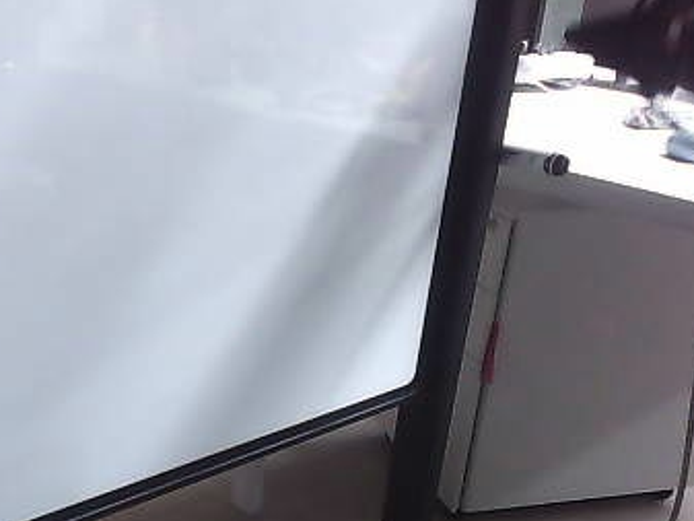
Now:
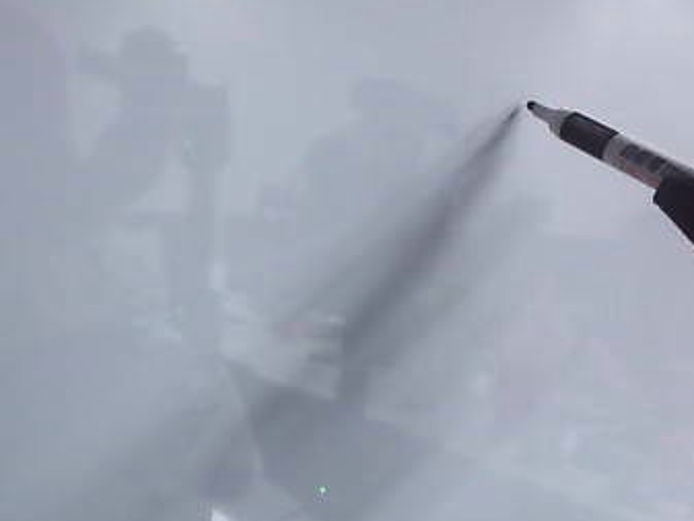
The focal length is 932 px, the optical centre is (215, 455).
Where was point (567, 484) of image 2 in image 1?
out of view
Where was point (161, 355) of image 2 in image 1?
out of view
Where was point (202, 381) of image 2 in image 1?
out of view
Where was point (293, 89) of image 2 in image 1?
out of view
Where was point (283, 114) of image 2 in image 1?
out of view
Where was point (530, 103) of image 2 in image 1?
out of view
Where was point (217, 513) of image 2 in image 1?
out of view
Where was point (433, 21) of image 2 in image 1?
out of view
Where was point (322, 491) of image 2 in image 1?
out of view
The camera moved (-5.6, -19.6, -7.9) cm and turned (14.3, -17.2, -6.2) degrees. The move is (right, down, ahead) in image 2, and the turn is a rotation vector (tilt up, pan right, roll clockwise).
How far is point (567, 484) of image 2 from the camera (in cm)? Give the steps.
Same point in image 1: out of view, so can't triangulate
Depth ≈ 53.1 cm
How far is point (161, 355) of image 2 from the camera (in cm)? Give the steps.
Same point in image 1: out of view, so can't triangulate
Depth ≈ 41.1 cm
